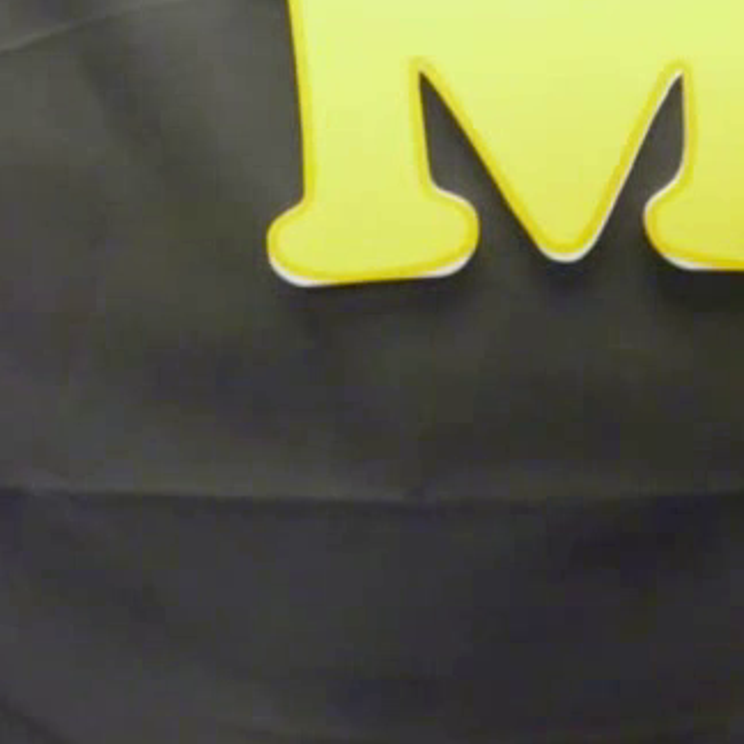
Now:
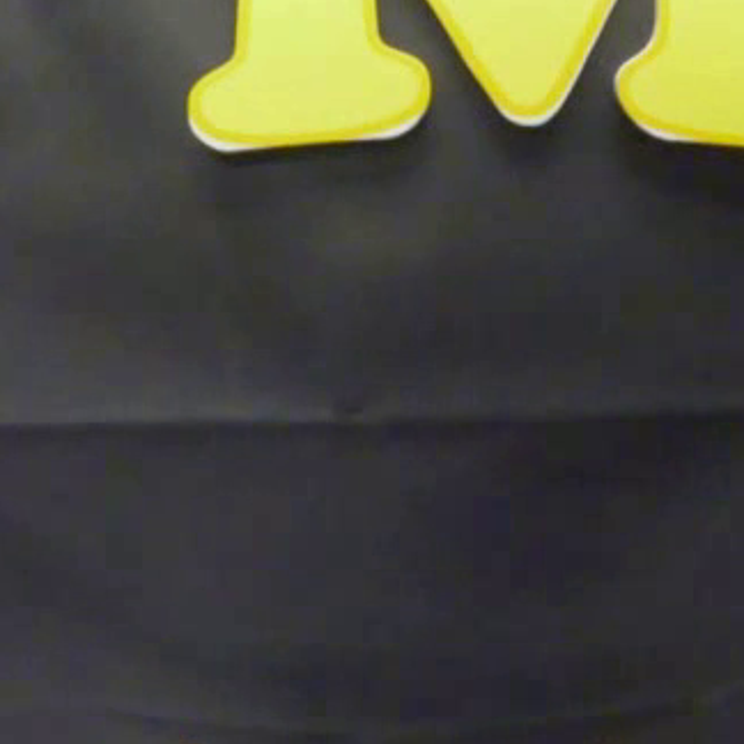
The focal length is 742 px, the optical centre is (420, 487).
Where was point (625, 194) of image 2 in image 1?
[656, 312]
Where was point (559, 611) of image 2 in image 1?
[599, 635]
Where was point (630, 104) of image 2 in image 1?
[658, 238]
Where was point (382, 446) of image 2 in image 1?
[463, 512]
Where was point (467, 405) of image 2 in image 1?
[528, 483]
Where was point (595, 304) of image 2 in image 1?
[628, 408]
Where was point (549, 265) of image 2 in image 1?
[592, 380]
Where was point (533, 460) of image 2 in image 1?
[580, 523]
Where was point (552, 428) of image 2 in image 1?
[594, 500]
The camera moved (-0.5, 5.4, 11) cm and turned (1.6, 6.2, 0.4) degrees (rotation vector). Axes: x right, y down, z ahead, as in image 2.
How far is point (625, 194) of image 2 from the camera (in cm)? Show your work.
In image 1: (656, 312)
Lens distortion: too large to triangulate
Depth by eye: about 29.6 cm
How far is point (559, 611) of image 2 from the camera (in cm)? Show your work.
In image 1: (599, 635)
Lens distortion: too large to triangulate
Depth by eye: about 40.6 cm
